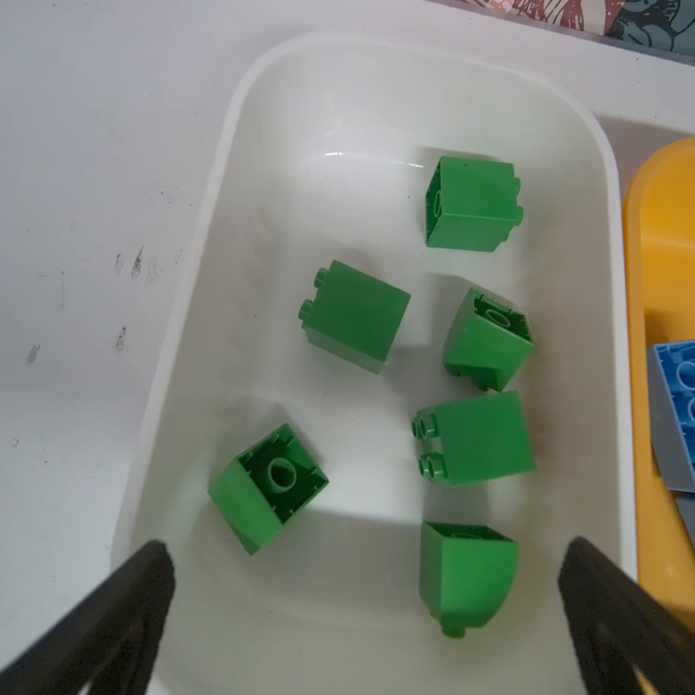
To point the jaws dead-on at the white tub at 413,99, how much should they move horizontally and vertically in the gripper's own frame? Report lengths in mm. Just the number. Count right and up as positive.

27, 91

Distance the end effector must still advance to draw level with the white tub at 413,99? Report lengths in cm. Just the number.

16.5

